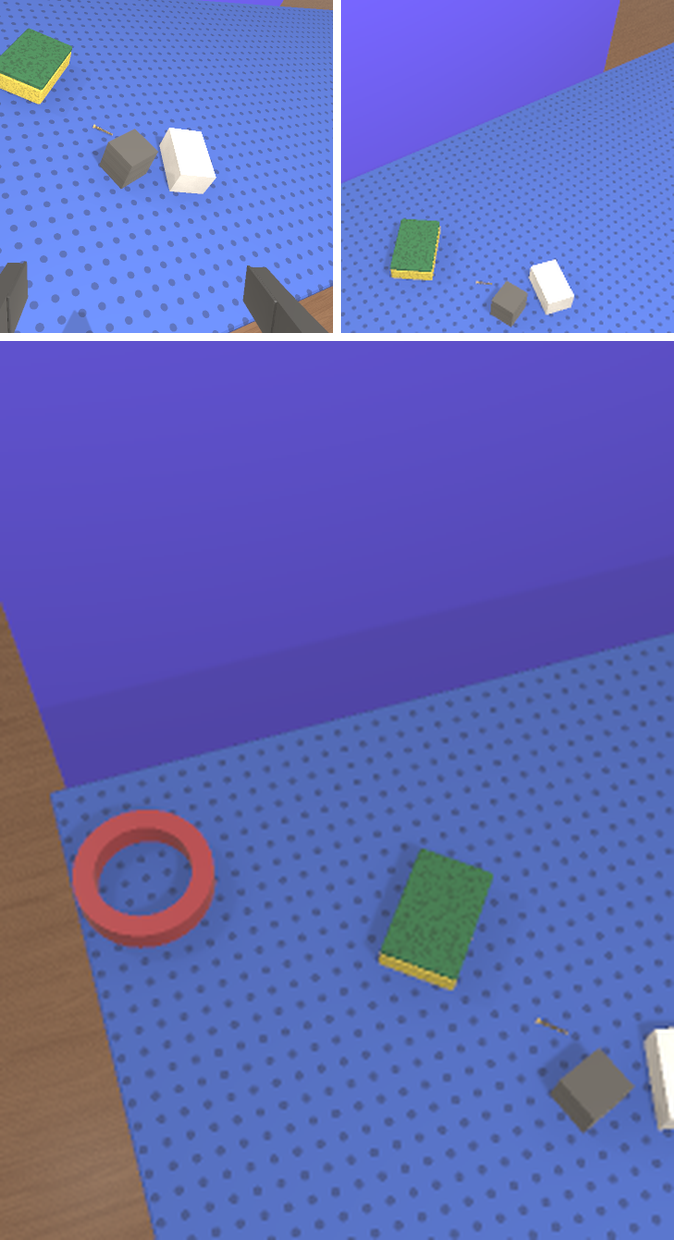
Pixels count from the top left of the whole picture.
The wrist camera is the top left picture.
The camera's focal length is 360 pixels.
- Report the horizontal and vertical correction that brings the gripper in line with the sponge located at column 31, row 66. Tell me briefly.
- 10.1 centimetres to the left and 10.0 centimetres up.
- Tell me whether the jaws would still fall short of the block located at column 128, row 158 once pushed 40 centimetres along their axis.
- No
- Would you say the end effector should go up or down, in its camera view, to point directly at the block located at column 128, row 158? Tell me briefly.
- Up from the camera's view.
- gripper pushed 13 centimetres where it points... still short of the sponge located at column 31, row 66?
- Yes
